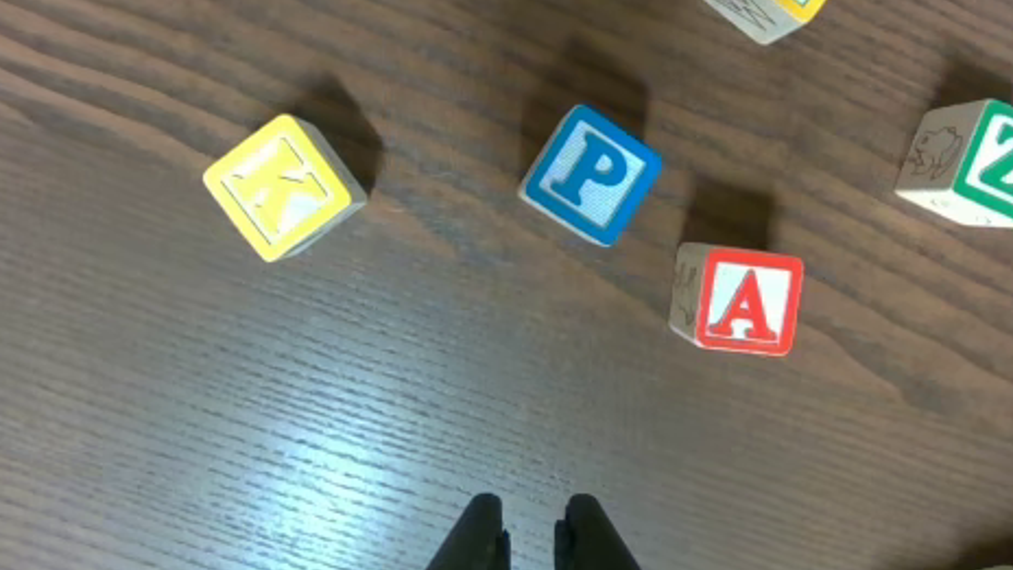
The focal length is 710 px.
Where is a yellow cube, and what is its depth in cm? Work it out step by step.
Location: (282, 184)
Opposite edges: (247, 138), (320, 236)
Span in pixels = sqrt((320 - 247)^2 + (236 - 138)^2) = 122 px
True span ≈ 3.2 cm
Depth = focal length * true span / span in pixels = 710 * 3.2 / 122 = 18.6 cm
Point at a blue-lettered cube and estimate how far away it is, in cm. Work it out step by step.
Location: (592, 175)
Opposite edges: (545, 146), (639, 206)
Span in pixels = sqrt((639 - 545)^2 + (206 - 146)^2) = 112 px
True span ≈ 3.1 cm
Depth = focal length * true span / span in pixels = 710 * 3.1 / 112 = 19.7 cm
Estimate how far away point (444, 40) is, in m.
0.22
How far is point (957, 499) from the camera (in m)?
0.25
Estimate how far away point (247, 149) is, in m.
0.19
